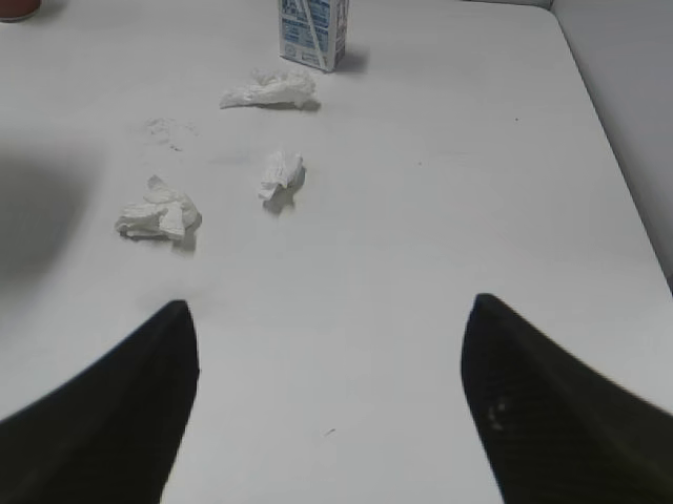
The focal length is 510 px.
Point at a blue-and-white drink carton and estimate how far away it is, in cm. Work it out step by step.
Pixel: (312, 28)
Opposite edges: (280, 36), (346, 36)
Span in the image = 346 − 280 = 66 px
Physical span ≈ 6.9 cm
Depth = focal length × physical span ÷ span in the image = 510 × 6.9 ÷ 66 = 53.3 cm
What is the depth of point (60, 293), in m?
0.384
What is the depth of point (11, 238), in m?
0.416
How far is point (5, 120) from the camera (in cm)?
50.5
